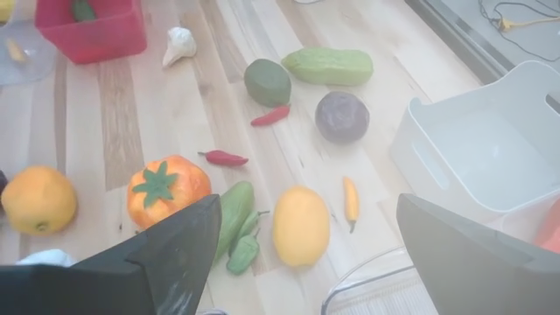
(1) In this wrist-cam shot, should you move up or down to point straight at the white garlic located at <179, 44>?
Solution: up
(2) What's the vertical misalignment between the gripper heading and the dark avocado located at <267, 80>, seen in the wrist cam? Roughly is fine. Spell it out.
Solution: up by two centimetres
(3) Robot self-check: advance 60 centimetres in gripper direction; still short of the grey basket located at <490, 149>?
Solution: no
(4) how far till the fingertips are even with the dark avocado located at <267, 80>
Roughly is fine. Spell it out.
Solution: twenty-eight centimetres
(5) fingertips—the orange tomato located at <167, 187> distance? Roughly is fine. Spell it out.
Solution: twenty centimetres
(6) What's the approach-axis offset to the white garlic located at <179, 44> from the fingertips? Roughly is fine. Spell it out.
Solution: thirty-five centimetres
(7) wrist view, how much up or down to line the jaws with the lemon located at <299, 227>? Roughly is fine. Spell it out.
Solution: down by nine centimetres
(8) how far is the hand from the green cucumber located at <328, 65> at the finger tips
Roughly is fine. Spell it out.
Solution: thirty-one centimetres
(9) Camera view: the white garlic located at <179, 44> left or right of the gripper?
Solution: left
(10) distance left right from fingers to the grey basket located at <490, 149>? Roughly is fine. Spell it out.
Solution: right by twenty-five centimetres
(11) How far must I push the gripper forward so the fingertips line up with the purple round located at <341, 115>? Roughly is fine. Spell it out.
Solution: twenty-three centimetres
